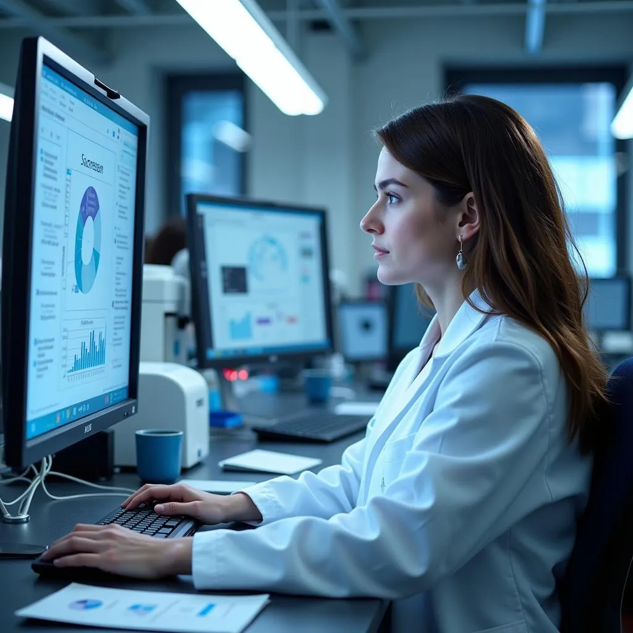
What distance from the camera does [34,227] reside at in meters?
0.84

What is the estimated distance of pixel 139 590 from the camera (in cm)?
86

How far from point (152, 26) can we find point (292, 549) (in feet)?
18.6

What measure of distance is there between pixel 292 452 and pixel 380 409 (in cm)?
37

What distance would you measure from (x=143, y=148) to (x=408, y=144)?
42 cm

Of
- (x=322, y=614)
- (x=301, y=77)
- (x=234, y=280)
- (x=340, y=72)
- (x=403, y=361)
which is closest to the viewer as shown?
(x=322, y=614)

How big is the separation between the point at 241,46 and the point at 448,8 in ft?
8.57

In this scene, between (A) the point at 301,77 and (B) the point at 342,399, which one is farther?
(A) the point at 301,77

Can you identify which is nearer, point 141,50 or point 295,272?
point 295,272

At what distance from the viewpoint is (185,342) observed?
1.91 metres

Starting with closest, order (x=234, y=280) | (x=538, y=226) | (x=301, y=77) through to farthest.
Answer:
(x=538, y=226), (x=234, y=280), (x=301, y=77)

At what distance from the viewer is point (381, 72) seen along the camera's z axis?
5.78 metres

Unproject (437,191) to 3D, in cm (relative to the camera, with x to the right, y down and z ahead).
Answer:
(17, -18, 115)

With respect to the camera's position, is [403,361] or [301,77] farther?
[301,77]

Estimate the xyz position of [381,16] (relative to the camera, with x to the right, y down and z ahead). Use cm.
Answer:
(46, -212, 572)

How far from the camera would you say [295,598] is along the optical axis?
0.87 metres

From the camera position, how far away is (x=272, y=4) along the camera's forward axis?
225 inches

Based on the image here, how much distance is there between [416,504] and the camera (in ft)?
2.92

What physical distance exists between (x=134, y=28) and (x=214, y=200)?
454 cm

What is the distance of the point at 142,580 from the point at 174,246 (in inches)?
90.9

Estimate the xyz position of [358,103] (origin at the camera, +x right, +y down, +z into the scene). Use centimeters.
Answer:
(31, -154, 584)

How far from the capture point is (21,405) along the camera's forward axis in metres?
0.84

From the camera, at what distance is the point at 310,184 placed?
5742 millimetres
